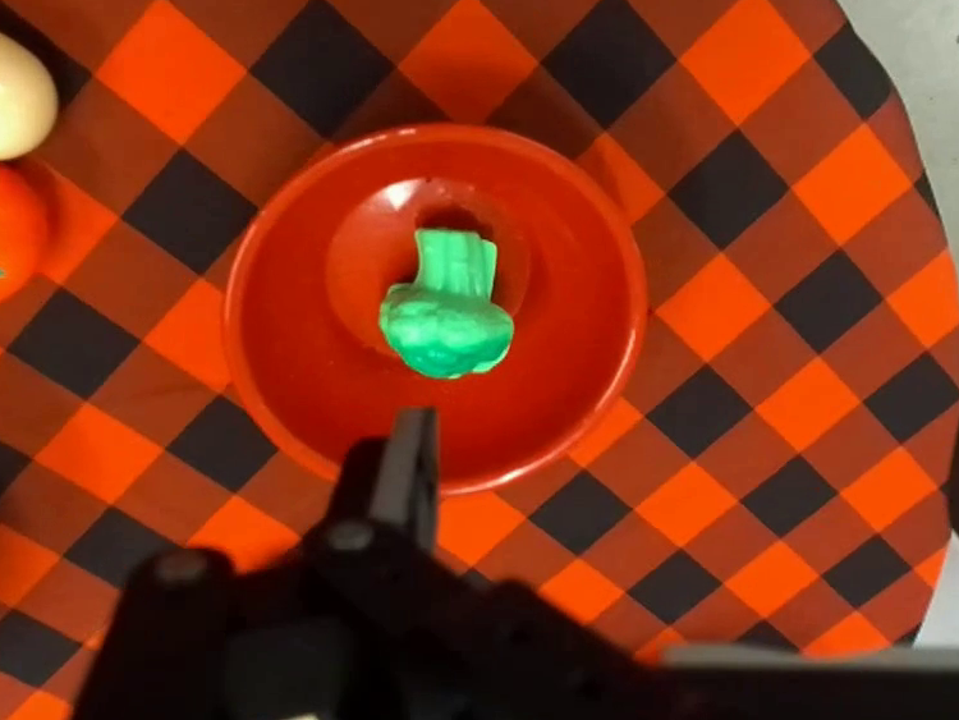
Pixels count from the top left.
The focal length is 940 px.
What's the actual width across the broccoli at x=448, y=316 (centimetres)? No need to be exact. 5 centimetres, roughly.
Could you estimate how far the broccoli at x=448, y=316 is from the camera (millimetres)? Estimated at 366 millimetres.
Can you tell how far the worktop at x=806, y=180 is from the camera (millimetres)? About 412 millimetres from the camera.
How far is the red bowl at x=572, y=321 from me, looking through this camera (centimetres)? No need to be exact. Roughly 40 centimetres from the viewpoint.
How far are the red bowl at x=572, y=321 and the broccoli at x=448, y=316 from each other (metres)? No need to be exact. Somewhere around 0.06 metres.
